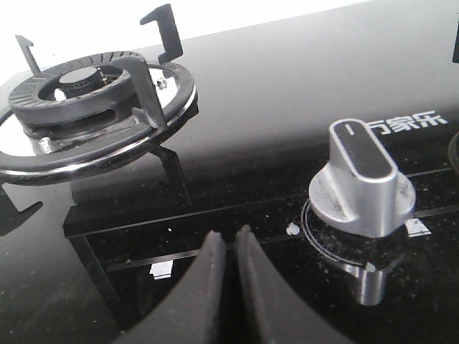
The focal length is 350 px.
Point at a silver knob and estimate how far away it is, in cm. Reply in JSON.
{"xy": [362, 179], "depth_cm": 13.4}
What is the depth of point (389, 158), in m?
0.140
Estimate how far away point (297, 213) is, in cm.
17.9
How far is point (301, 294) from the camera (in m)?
0.140
